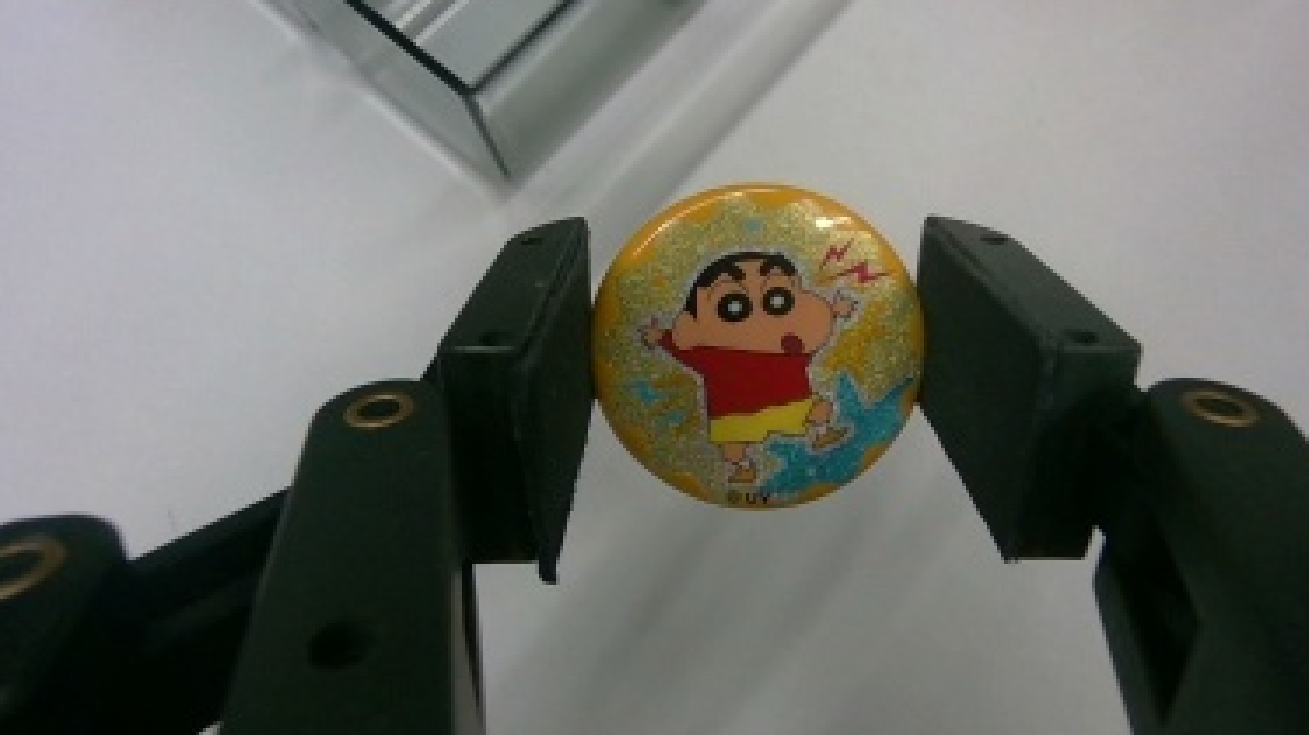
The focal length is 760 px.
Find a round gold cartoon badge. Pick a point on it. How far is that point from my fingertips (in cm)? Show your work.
Where the fingertips would meet: pixel (771, 328), depth ≈ 11.2 cm
Round gold cartoon badge: pixel (757, 306), depth ≈ 8.8 cm
Forward = object depth − fingertip depth = 8.8 − 11.2 = -2.4 cm
Right of the fingertips ≈ -0.4 cm
Down from the fingertips ≈ -0.3 cm
Distance = √(forward² + right² + down²) = √((-2.4)² + (-0.4)² + (-0.3)²) = 2.5 cm
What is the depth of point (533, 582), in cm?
14.4
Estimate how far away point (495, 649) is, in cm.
14.1
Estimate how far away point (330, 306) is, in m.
0.16
